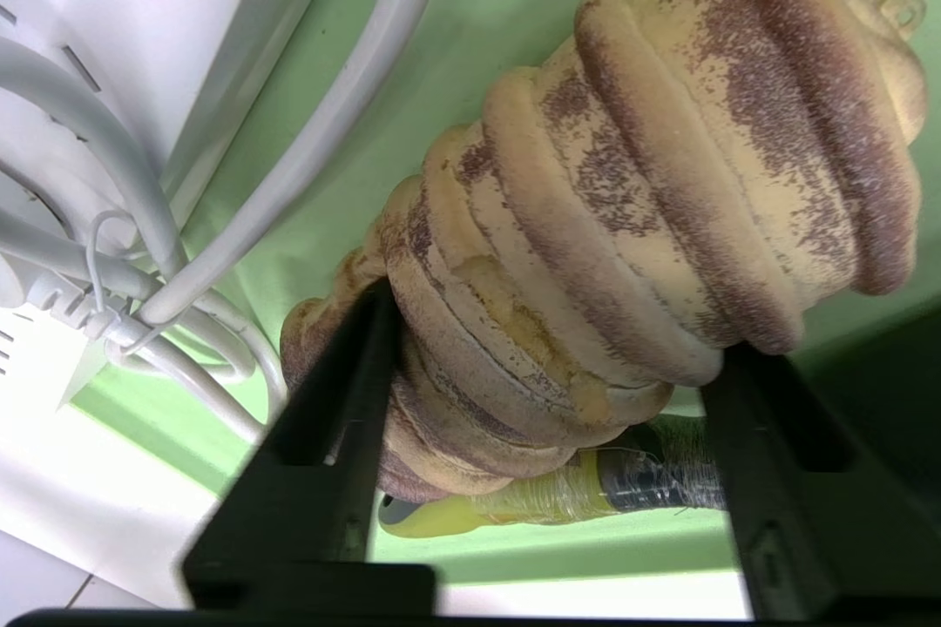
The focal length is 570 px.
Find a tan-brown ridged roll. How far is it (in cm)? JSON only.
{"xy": [625, 191], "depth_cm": 7.8}
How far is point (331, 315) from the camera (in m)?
0.122
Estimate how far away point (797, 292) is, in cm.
8.2
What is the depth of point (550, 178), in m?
0.080
